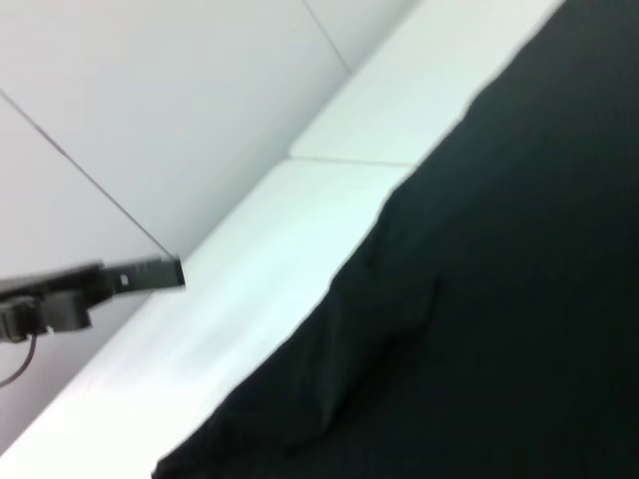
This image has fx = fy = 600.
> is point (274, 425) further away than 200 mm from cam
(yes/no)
yes
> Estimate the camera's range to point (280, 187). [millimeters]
Looks like 769 mm.
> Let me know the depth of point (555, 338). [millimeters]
Estimated at 364 mm.
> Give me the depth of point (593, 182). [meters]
I'd say 0.441 m.
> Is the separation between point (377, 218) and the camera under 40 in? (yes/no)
yes
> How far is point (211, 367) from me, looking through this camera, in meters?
Depth: 0.568 m.
